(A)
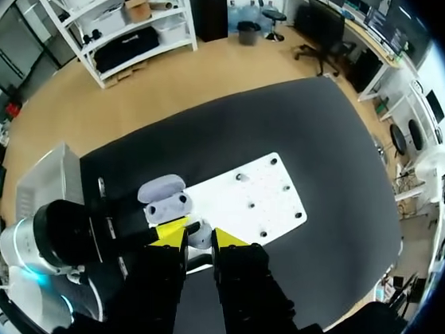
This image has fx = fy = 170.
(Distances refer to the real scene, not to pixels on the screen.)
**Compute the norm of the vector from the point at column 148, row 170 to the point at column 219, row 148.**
Straight line: 16.0 centimeters.

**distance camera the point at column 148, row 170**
Estimated at 33.9 centimeters.

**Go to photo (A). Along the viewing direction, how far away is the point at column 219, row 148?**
It's 35.6 centimeters away.

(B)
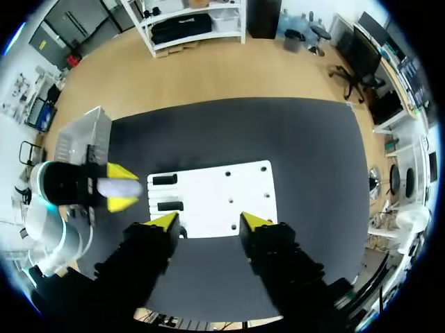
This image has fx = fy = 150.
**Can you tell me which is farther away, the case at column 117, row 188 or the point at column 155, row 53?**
Probably the point at column 155, row 53.

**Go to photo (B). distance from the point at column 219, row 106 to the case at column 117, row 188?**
About 31.2 centimeters.

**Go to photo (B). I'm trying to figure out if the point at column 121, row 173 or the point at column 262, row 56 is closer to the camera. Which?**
The point at column 121, row 173 is nearer.

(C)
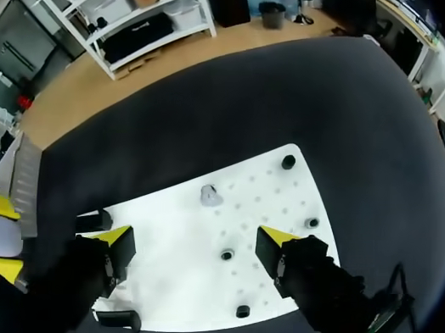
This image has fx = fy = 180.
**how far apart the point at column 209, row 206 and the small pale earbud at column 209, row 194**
Estimated: 1.3 centimeters.

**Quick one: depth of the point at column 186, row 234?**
Maybe 16.1 centimeters.

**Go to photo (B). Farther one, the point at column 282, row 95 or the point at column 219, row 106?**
The point at column 282, row 95 is the farther one.

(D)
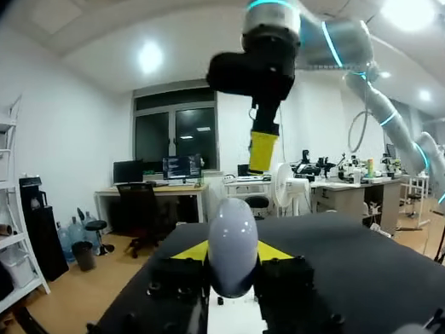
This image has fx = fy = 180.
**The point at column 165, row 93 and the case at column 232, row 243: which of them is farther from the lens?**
The point at column 165, row 93 lies farther out.

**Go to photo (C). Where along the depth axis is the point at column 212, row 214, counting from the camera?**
The camera is 16.4 centimeters from the point at column 212, row 214.

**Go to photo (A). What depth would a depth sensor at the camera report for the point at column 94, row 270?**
Roughly 25.4 centimeters from the viewpoint.

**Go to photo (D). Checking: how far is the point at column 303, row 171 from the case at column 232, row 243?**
~182.3 centimeters

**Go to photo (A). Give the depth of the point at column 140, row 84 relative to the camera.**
It's 139.5 centimeters away.

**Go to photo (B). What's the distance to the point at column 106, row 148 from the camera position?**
37.7 centimeters or so.

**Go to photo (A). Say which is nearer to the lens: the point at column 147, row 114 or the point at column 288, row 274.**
The point at column 288, row 274 is nearer the lens.

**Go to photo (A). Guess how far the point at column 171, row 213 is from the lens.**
Depth: 15.4 centimeters.

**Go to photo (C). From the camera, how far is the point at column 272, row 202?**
Around 15.9 centimeters.

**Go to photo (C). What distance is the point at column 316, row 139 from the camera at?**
It's 18.0 centimeters away.

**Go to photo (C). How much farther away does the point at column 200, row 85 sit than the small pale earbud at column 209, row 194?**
Something like 7.0 centimeters.

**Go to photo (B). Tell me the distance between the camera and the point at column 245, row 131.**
34.7 centimeters.

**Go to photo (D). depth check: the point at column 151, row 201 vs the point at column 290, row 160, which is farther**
The point at column 290, row 160 is further away.

